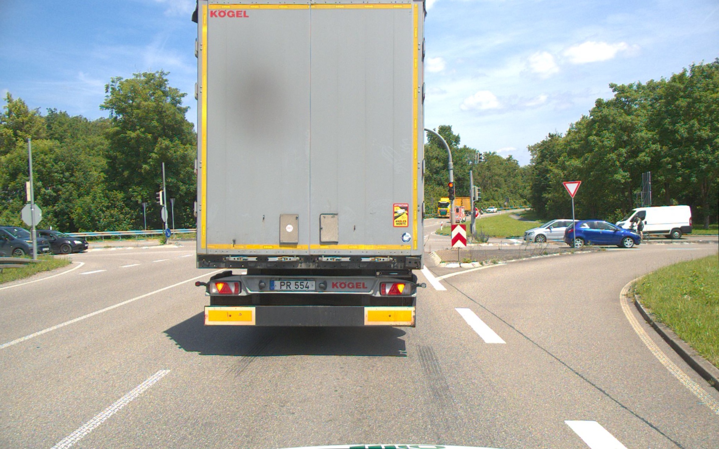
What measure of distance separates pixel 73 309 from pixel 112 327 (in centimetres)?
245

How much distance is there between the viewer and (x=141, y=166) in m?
54.2

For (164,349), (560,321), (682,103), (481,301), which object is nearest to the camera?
(164,349)

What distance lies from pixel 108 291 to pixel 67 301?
5.72ft

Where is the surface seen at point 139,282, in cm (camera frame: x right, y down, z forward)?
(-589, 154, 1575)

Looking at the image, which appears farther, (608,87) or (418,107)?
(608,87)

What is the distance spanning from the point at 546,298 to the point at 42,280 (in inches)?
520

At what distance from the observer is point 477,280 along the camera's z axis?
16017mm

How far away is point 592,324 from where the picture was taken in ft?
29.6

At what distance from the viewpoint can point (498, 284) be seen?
1466 centimetres

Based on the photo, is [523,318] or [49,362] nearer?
[49,362]

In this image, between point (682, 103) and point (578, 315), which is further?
point (682, 103)

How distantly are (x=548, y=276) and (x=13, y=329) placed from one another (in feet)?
42.3

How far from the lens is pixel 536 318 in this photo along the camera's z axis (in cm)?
957

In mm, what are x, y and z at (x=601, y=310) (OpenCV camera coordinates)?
(4070, 1476, 10395)

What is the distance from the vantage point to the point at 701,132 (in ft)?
154

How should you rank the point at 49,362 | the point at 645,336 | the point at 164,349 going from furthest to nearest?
the point at 645,336 > the point at 164,349 > the point at 49,362

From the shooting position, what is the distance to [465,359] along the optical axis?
6748 mm

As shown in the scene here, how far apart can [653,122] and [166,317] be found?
5045 cm

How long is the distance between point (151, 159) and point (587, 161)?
3892cm

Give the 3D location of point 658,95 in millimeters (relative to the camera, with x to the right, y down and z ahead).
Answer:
(24349, -9874, 50172)

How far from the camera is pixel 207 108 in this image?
21.8 feet

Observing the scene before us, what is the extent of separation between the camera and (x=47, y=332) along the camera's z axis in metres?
8.50
